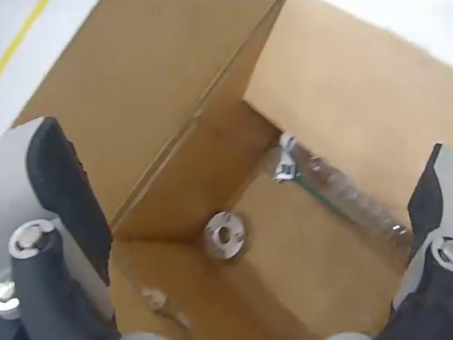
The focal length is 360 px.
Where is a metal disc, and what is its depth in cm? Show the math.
Position in the image: (223, 233)
Endpoints: (224, 211), (224, 260)
Apparent size = 260 − 211 = 49 px
Actual size ≈ 6.0 cm
Depth = focal length × actual size ÷ apparent size = 360 × 6.0 ÷ 49 = 44.1 cm
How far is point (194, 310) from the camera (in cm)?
35.0
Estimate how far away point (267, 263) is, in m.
0.438
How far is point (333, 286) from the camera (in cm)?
39.7
